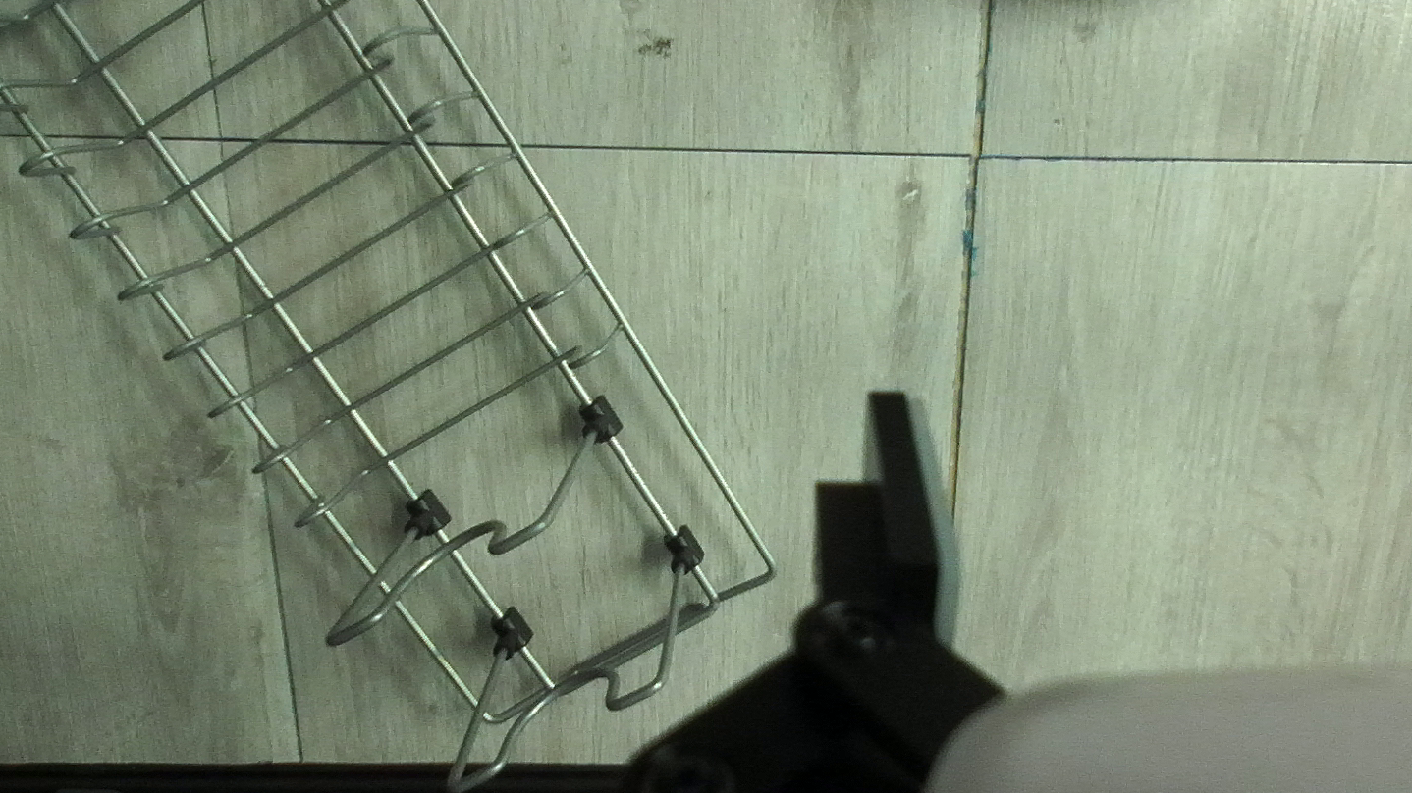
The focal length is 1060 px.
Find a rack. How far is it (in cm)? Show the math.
Position in the image: (430, 547)
Edge pixels: (208, 413), (545, 187)
Apparent size = sqrt((545 - 208)**2 + (413 - 187)**2) = 406 px
Real size ~ 17.7 cm
Distance = focal length * real size / apparent size = 1060 * 17.7 / 406 = 46.2 cm
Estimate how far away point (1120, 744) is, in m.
0.076
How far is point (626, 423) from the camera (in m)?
0.470
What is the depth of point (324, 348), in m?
0.449
